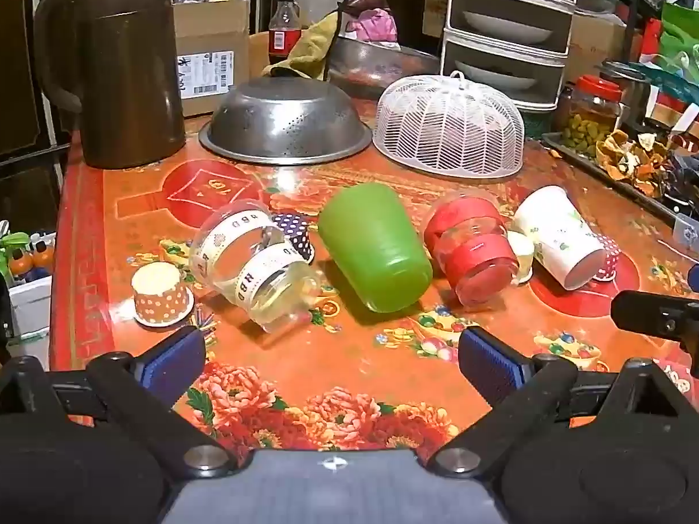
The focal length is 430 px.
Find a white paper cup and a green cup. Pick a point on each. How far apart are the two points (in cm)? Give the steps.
White paper cup: at (567, 250), depth ~ 33.0 cm
Green cup: at (367, 231), depth ~ 31.0 cm
Gap across the image ~ 18.0 cm
Depth gap = 33.0 - 31.0 = 2.0 cm
Straight-line distance = sqrt(gap across the image**2 + depth gap**2) = sqrt(18.0**2 + 2.0**2) = 18.1 cm
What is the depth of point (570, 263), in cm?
32.5
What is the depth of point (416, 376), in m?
0.276
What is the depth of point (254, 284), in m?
0.269
